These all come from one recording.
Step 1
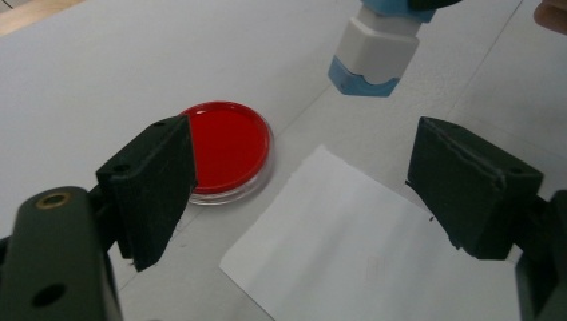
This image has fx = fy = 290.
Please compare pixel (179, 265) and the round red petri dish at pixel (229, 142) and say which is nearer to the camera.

pixel (179, 265)

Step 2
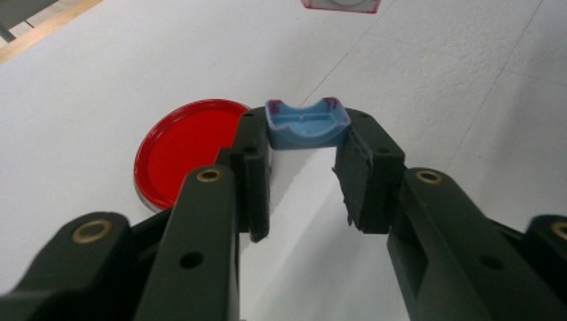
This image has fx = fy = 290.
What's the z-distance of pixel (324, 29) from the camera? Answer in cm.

about 22.7 cm

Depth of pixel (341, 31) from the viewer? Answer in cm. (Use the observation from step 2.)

about 22.3 cm

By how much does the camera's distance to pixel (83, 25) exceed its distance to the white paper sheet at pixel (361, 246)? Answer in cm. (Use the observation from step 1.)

about 13.0 cm

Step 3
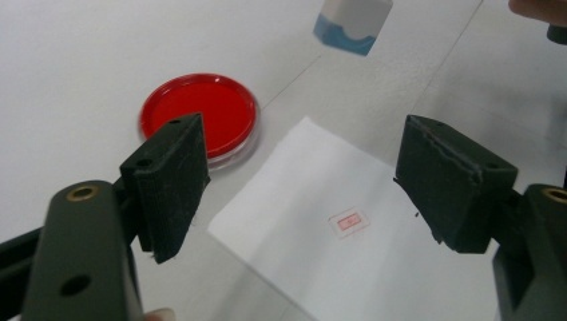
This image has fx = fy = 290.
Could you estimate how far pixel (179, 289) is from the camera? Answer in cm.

about 14.3 cm

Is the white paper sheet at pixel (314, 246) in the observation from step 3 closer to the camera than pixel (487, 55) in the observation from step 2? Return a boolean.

true

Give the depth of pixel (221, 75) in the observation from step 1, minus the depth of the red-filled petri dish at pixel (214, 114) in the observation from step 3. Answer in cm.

6.0 cm

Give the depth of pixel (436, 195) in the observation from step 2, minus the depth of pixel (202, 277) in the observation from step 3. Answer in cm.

-7.6 cm

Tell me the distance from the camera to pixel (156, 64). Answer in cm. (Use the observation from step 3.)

about 23.7 cm

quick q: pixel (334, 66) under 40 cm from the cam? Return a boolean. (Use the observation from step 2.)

true

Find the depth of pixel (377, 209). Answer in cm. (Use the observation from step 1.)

about 18.1 cm

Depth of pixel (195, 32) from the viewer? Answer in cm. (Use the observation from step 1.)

about 29.0 cm

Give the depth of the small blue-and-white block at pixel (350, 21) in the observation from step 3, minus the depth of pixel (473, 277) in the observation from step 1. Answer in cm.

-4.2 cm

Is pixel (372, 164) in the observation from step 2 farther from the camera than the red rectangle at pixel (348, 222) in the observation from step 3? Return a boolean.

false

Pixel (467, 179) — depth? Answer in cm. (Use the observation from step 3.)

about 7.5 cm

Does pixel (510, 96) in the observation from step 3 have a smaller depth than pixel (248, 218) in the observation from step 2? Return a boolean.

false

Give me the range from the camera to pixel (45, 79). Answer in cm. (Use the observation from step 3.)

about 22.0 cm

